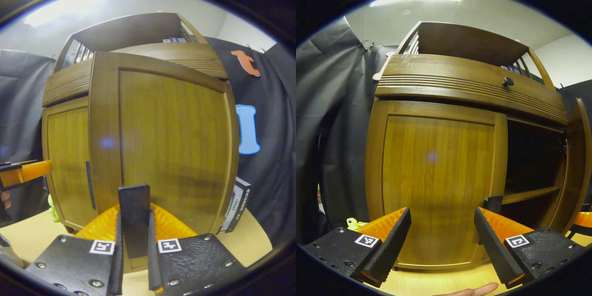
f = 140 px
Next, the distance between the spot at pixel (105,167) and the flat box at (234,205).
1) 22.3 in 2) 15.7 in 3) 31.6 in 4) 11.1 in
2)
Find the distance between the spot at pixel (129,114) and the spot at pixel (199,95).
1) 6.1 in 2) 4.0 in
2)
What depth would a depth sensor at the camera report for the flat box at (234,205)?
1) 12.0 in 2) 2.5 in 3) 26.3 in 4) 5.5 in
1)
